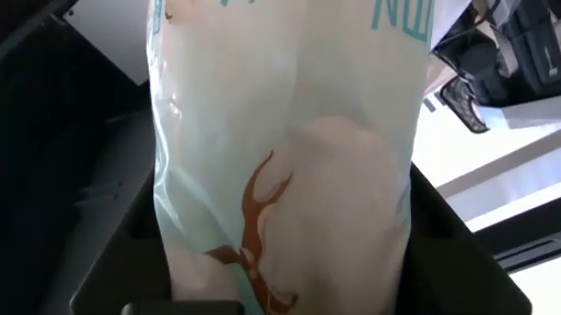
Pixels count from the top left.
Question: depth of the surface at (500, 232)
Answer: Roughly 0.275m from the viewpoint.

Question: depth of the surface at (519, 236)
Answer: Roughly 0.270m from the viewpoint.

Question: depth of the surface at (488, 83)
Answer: Roughly 0.506m from the viewpoint.

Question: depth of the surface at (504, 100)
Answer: Roughly 0.529m from the viewpoint.

